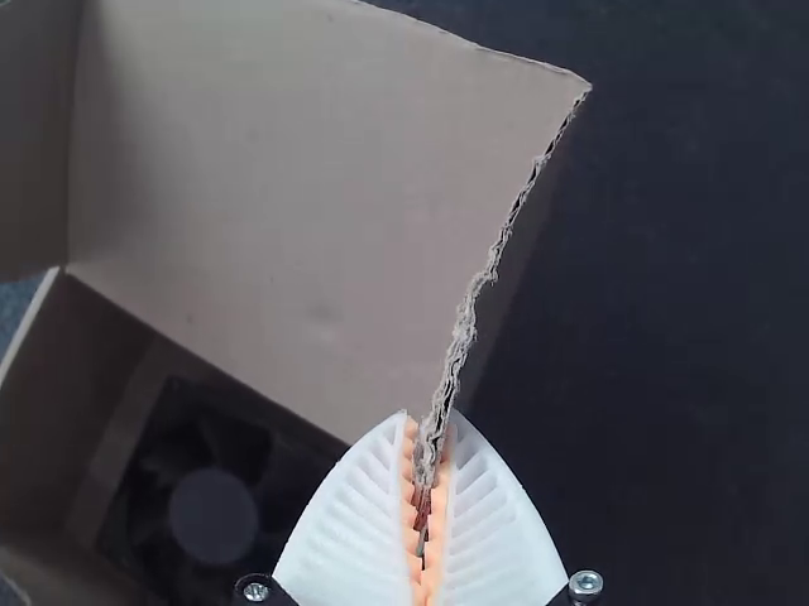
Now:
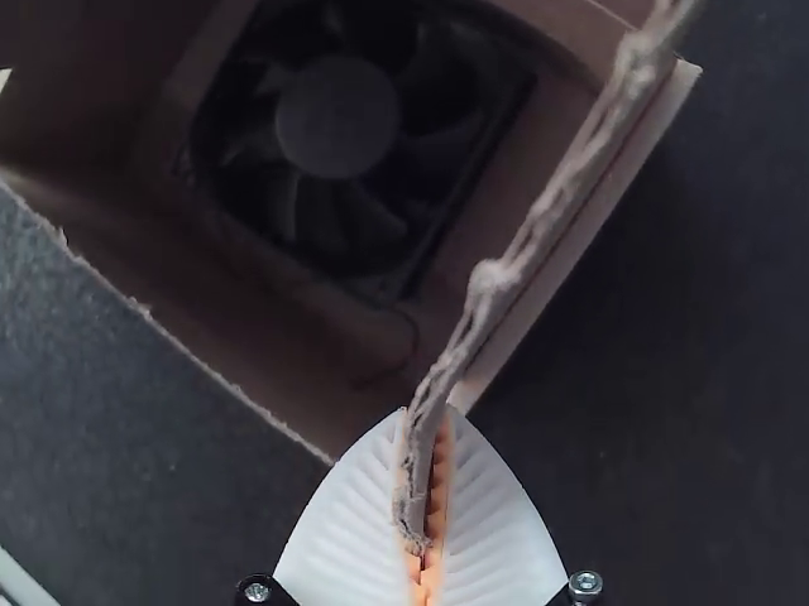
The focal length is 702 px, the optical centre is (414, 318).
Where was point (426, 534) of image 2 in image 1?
moved
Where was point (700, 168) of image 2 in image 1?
hidden
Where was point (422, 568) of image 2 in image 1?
moved
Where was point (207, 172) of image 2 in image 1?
[126, 548]
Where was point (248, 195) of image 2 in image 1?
[158, 567]
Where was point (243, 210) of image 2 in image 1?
[155, 578]
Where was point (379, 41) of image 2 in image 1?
[241, 454]
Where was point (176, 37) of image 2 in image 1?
[92, 428]
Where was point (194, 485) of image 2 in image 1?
out of view
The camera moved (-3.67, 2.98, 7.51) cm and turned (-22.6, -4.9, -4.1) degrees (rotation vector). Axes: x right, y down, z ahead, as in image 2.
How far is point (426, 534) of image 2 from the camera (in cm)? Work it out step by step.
Match in image 1: it moved, so can't triangulate
Estimated depth: about 11.8 cm
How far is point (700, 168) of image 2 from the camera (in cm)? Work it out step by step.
Match in image 1: hidden, so can't triangulate
Estimated depth: about 22.3 cm
